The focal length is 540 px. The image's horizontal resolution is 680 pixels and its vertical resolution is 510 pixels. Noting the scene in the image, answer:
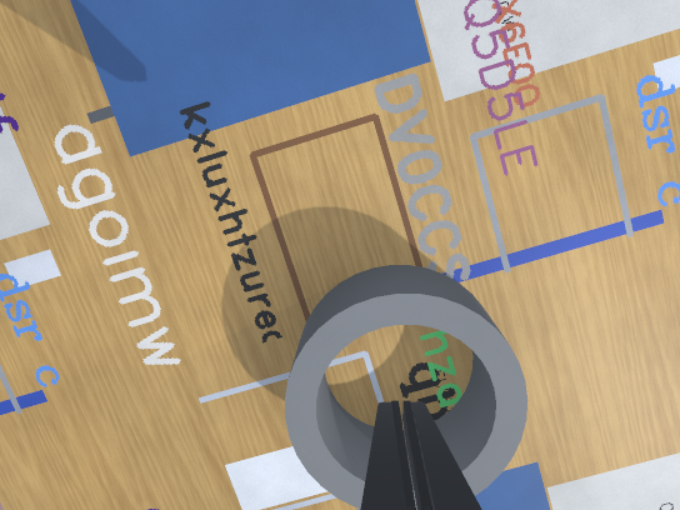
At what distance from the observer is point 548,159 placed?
0.814ft

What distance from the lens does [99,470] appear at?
29.4cm

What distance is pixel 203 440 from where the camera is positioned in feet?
0.94

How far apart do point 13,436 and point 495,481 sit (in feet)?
0.84

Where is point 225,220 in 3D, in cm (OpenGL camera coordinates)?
(-5.5, 1.7, -26.1)

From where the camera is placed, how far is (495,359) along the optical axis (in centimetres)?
22.0

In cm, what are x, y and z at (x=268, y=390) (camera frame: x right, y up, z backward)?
(-3.7, -7.0, -28.0)

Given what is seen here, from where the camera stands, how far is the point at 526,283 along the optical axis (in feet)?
0.86

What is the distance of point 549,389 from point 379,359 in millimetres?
89

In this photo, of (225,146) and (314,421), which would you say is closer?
(314,421)

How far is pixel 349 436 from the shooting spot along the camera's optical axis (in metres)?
0.26

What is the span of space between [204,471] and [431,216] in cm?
18.1

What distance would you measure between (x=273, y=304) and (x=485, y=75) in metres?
0.15

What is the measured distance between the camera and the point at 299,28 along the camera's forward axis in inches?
9.44

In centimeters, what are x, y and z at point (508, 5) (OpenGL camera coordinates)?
(7.5, 11.1, -23.4)

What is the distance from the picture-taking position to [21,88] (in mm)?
251

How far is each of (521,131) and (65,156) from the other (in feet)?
0.71

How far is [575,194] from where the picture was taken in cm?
25.1

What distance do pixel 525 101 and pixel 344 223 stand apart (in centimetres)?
10.1
